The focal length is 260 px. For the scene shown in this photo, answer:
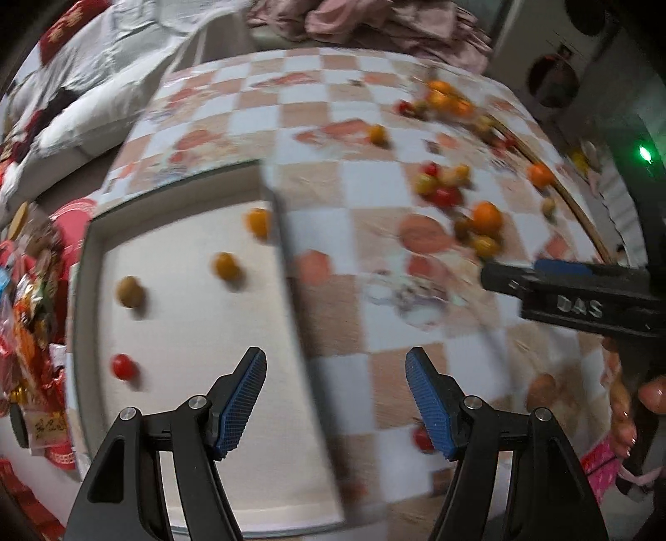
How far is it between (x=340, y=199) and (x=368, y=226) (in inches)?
1.53

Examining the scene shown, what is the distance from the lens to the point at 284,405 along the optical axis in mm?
168

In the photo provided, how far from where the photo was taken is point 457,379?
0.185 m

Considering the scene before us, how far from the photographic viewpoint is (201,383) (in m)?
0.166

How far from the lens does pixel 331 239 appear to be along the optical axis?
21.8 cm

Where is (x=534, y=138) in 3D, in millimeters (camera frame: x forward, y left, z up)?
(319, -379, 279)

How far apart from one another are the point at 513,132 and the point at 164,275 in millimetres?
555

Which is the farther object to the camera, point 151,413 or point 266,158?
point 266,158

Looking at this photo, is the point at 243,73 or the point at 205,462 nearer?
the point at 205,462

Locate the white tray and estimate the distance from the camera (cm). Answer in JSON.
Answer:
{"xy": [281, 430], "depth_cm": 16.1}

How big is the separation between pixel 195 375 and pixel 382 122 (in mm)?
343

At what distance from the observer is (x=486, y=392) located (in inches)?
7.13

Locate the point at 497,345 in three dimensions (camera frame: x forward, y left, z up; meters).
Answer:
(0.195, -0.147, -0.055)

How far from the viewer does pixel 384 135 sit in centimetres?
25.4

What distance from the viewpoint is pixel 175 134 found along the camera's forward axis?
0.261 metres

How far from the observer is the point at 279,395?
0.557 feet

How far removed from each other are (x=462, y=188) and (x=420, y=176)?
0.205 feet

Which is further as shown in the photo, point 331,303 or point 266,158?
point 266,158
